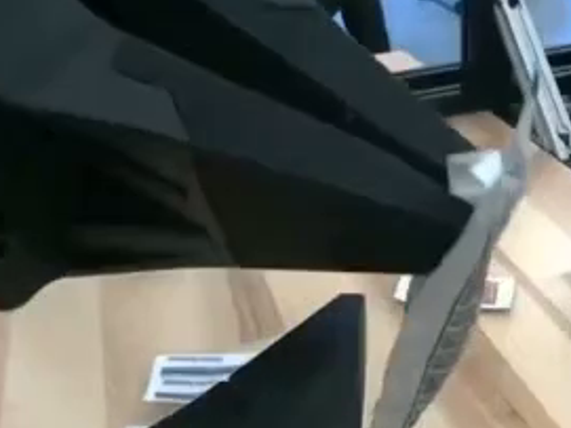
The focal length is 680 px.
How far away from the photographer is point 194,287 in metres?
0.40

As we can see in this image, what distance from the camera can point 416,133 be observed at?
95 mm

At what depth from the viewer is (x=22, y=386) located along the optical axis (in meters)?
0.35

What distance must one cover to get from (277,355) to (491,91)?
0.53 metres

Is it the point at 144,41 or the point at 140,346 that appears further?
the point at 140,346

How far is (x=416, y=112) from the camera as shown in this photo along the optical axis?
3.79 inches

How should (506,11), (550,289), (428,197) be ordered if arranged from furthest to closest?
(506,11) → (550,289) → (428,197)

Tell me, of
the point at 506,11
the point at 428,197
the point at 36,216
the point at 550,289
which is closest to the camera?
the point at 428,197

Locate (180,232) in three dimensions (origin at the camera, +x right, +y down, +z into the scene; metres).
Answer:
(-0.015, 0.003, 0.104)

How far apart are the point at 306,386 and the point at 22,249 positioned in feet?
0.21

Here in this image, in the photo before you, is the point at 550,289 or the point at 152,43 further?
the point at 550,289

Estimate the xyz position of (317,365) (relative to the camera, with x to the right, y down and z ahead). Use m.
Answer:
(0.004, 0.017, 0.079)

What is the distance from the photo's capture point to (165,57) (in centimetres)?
10.0

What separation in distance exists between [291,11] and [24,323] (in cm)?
33.4

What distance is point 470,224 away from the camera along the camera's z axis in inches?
3.56

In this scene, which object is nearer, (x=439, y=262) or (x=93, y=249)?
(x=439, y=262)

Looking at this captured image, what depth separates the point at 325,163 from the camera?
93mm

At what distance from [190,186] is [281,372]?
3.1cm

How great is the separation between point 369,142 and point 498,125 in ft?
1.59

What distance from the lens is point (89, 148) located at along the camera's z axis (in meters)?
0.10

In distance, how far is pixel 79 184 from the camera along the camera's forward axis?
4.07 inches

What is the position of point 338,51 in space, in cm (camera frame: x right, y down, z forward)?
(0.8, -2.4, 10.0)

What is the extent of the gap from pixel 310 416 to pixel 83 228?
0.181 feet
